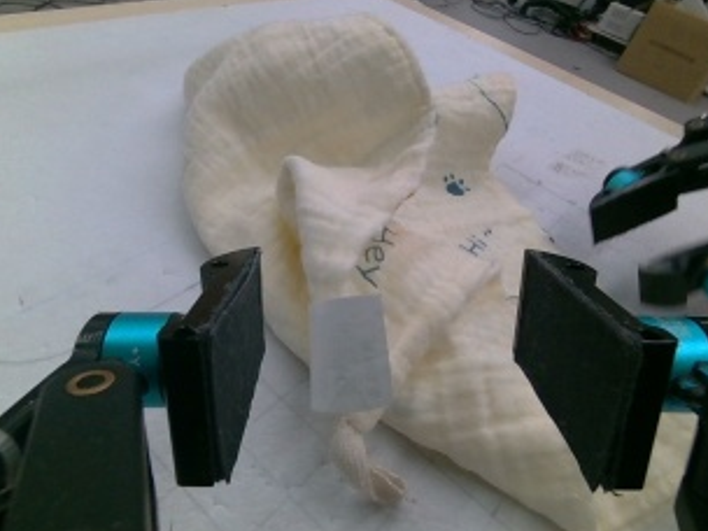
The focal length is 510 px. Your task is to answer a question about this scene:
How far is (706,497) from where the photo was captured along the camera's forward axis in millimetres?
66

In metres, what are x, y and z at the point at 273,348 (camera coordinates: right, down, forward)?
(-0.028, 0.029, 0.178)

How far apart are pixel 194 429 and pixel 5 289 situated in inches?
5.54

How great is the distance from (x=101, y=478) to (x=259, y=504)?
0.101 meters

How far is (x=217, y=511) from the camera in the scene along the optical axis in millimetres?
136

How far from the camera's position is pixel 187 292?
0.187 m

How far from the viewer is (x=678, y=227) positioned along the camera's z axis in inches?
12.15

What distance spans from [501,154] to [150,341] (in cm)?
29.3

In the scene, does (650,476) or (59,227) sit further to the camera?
(59,227)

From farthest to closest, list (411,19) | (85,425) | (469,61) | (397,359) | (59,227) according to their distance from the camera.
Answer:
(411,19) → (469,61) → (59,227) → (397,359) → (85,425)

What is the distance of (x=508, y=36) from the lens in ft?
8.890

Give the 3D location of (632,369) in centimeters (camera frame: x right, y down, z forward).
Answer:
(3.7, 1.4, 6.8)

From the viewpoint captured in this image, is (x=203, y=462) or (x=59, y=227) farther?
(x=59, y=227)

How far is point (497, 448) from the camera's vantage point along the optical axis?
0.152 meters

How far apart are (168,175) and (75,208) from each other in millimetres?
44

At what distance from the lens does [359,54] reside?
0.204 m

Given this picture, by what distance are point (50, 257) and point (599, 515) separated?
208mm

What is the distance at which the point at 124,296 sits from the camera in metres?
0.178

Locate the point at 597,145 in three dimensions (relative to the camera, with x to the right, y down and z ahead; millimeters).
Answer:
(176, -87, 368)

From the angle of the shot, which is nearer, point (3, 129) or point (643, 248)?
point (3, 129)

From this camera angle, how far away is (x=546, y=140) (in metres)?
0.355

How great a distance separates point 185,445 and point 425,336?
10.3cm

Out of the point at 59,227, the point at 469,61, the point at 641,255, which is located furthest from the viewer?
the point at 469,61
